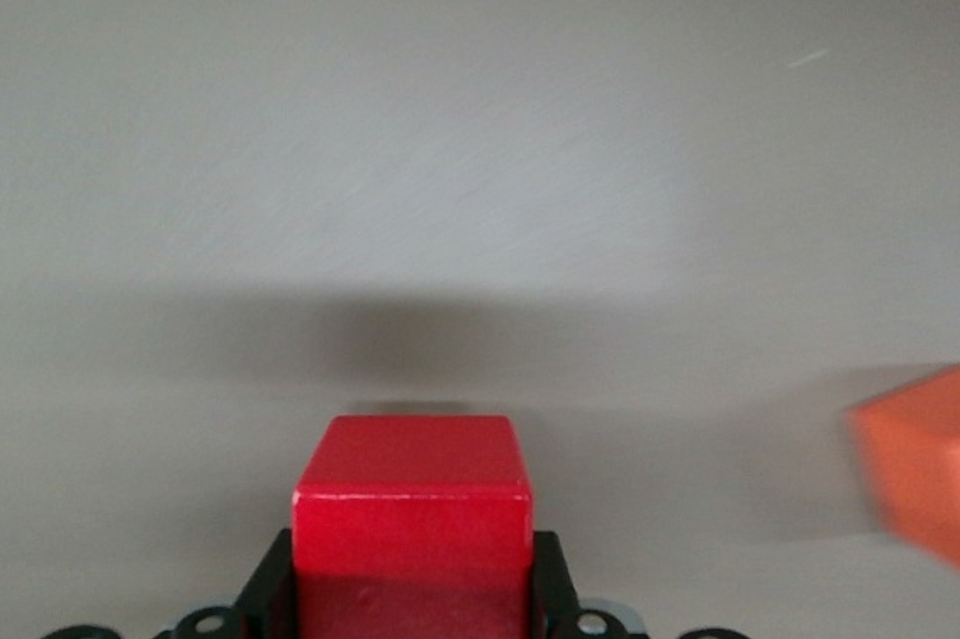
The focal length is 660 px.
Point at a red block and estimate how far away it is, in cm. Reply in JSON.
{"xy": [414, 578], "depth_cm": 14.0}
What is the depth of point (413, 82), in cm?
22.7
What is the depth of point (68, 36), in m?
0.22
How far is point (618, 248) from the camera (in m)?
0.24
